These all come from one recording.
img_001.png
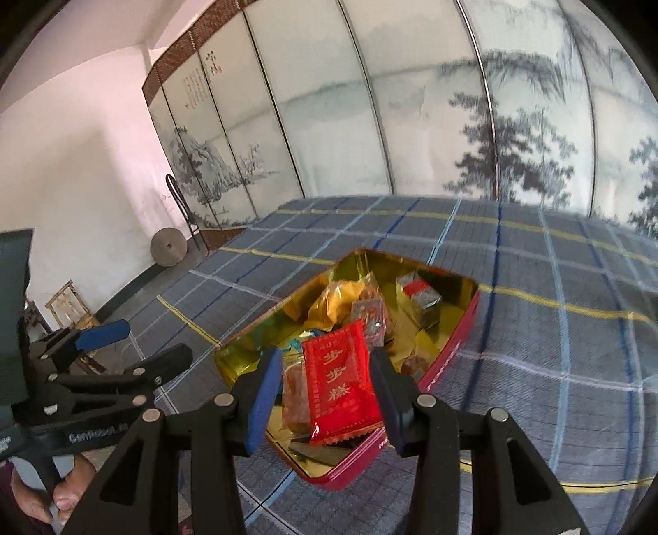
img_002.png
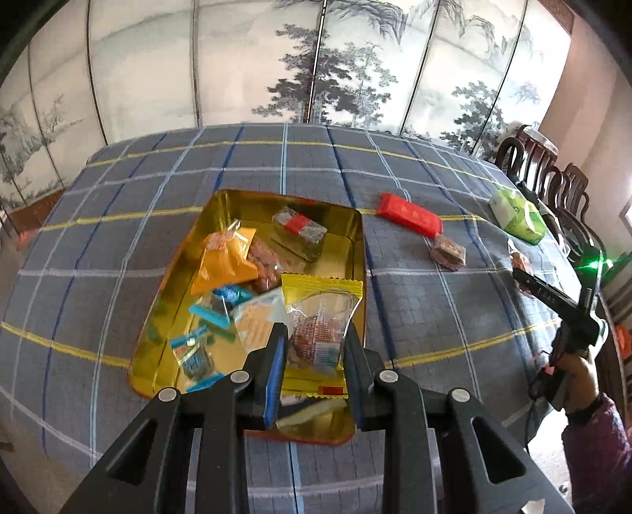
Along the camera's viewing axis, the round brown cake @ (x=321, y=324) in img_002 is 10.7 centimeters out.
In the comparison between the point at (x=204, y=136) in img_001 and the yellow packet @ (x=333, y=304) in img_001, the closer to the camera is the yellow packet @ (x=333, y=304) in img_001.
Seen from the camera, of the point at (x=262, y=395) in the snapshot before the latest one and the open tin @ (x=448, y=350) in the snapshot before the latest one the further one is the open tin @ (x=448, y=350) in the snapshot before the latest one.
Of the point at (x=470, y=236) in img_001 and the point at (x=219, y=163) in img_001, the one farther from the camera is the point at (x=219, y=163) in img_001.
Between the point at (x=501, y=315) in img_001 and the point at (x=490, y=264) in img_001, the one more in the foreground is the point at (x=501, y=315) in img_001.
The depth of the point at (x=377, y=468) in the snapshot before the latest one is 16.8 centimeters.
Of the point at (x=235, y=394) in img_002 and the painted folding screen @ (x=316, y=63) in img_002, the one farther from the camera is the painted folding screen @ (x=316, y=63) in img_002.
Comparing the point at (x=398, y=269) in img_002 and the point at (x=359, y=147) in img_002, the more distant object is the point at (x=359, y=147) in img_002.
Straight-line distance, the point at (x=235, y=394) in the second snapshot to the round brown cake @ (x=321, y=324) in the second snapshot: 5.1 centimeters.
